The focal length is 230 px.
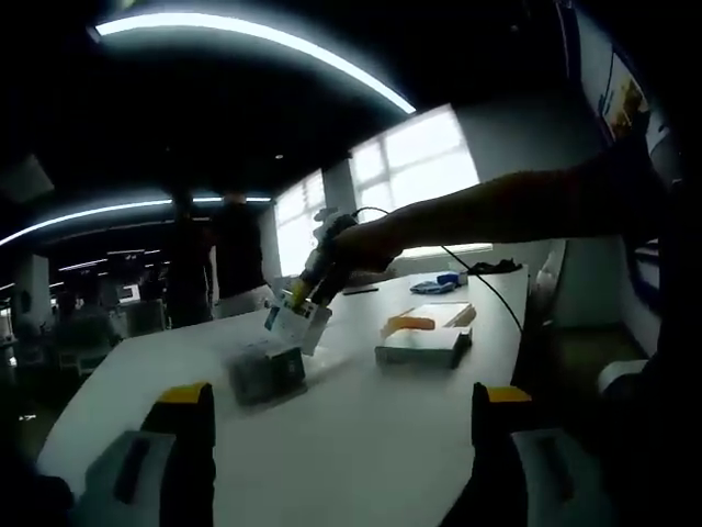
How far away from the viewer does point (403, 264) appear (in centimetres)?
301.4

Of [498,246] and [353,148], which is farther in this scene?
[353,148]

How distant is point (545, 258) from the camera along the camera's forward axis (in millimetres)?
1650

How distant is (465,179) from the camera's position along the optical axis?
2.186 meters

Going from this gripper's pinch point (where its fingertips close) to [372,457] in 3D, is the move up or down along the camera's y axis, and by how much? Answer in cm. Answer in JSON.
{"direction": "down", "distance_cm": 9.8}

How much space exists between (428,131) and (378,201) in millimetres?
1230

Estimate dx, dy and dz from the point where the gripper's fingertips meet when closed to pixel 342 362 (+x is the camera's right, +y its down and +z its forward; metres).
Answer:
(-0.005, 0.093, 0.248)

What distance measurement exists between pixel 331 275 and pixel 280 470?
0.959 ft

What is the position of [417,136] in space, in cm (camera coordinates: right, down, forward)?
(90.1, -181.7, 249.6)

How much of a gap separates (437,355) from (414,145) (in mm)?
3002

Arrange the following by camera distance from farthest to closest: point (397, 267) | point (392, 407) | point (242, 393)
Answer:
point (397, 267) > point (242, 393) > point (392, 407)

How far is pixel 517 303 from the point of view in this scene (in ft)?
1.636

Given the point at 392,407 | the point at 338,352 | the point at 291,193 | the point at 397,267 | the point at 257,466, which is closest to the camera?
the point at 257,466

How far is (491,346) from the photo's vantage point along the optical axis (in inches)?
12.17

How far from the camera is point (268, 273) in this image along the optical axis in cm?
541.8

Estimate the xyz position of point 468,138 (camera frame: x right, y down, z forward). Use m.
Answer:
(1.377, -1.572, 2.017)

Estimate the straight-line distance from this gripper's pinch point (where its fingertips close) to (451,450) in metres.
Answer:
0.126

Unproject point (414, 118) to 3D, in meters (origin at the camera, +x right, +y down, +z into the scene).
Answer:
(0.875, -2.097, 2.431)

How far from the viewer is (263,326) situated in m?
0.757

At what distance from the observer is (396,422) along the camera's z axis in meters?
0.194

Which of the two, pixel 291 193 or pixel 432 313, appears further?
pixel 291 193

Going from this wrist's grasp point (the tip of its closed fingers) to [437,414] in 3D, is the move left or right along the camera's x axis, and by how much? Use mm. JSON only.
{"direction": "right", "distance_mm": 92}

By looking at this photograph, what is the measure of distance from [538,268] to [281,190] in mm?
4939

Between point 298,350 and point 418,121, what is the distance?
314.3cm

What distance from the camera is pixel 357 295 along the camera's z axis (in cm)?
123.5

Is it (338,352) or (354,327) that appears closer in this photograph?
(338,352)

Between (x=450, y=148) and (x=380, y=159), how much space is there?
3.557 ft
